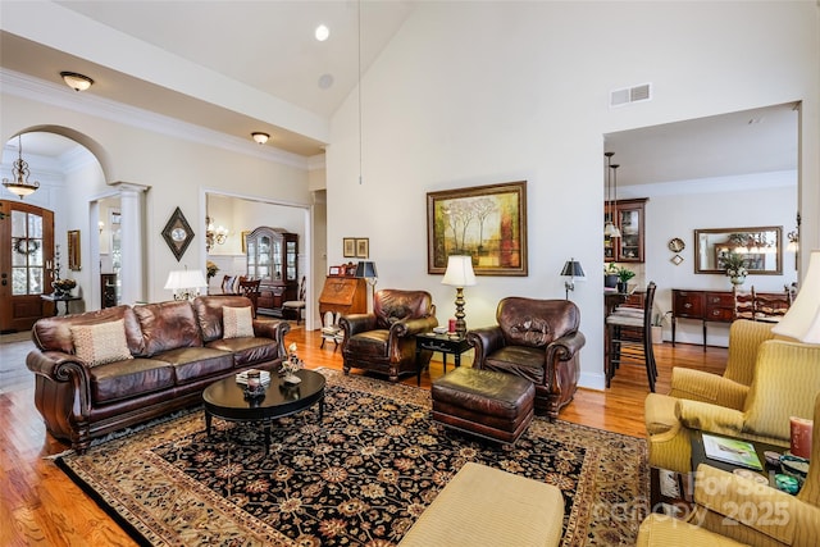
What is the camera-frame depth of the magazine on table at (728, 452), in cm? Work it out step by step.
Edge pixels: (702, 445), (760, 459)
Physical size across the line of sight ≈ 27.2 cm
Apparent size = sqrt((760 - 702)^2 + (459 - 445)^2) = 60 px
Focal length ≈ 370 px
Depth = focal length * physical size / apparent size = 370 * 27.2 / 60 = 167.7 cm
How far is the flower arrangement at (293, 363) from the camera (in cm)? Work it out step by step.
Edge pixels: (295, 343), (289, 384)
Physical size across the line of sight ≈ 35.8 cm
Apparent size = sqrt((295 - 289)^2 + (384 - 343)^2) = 41 px
Depth = focal length * physical size / apparent size = 370 * 35.8 / 41 = 323.1 cm
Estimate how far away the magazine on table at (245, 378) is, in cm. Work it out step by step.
Edge pixels: (235, 377), (270, 377)
Physical size across the line of sight ≈ 29.5 cm
Apparent size = 270 - 235 = 35 px
Depth = focal length * physical size / apparent size = 370 * 29.5 / 35 = 311.9 cm
